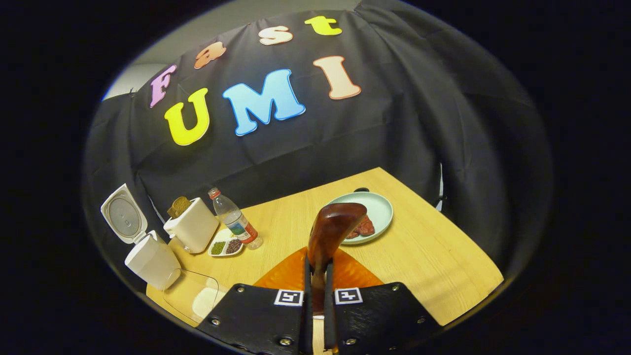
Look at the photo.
**i need the depth for the spot at pixel (288, 224)
Options: 9.3 inches | 4.5 inches | 39.9 inches | 19.2 inches**
19.2 inches

**The spot at pixel (433, 153) or the spot at pixel (386, 189), farther from camera?
Options: the spot at pixel (386, 189) | the spot at pixel (433, 153)**
the spot at pixel (433, 153)

**Could you estimate how far the spot at pixel (299, 210) is from the camera?
Options: 36.5 inches | 104.6 inches | 21.6 inches | 61.8 inches**
21.6 inches

**How far away does the spot at pixel (287, 65) sit from the point where this was shot?
Options: 22.9 inches | 13.4 inches**
22.9 inches

**Please tell me the depth of the spot at pixel (382, 100) as seen from the camera.
Options: 13.4 inches | 25.5 inches**
25.5 inches

